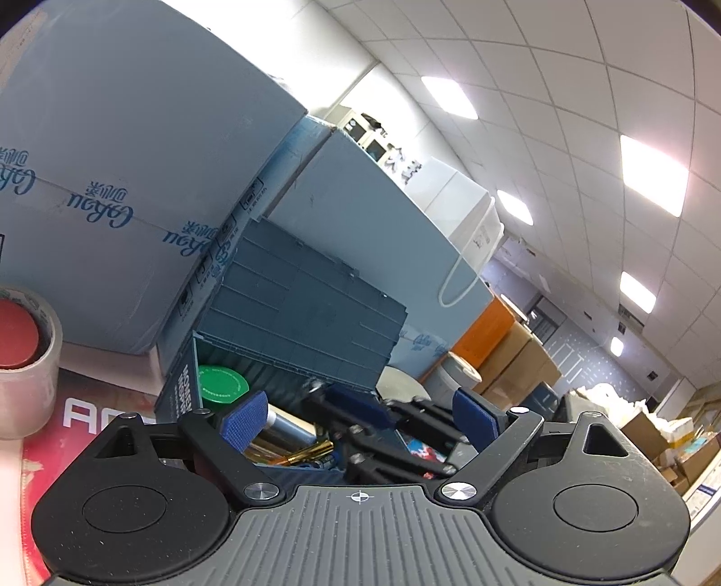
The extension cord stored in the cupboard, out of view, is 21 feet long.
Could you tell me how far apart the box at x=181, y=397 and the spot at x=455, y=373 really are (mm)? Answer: 471
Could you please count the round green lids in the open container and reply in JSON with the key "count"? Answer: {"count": 1}
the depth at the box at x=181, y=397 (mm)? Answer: 203
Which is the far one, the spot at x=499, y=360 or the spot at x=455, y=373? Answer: spot at x=499, y=360
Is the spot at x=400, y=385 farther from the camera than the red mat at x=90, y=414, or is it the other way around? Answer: spot at x=400, y=385
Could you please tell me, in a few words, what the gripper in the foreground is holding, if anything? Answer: Nothing; it's empty
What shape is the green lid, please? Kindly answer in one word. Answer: Round
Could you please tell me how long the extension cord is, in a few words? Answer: 21 feet
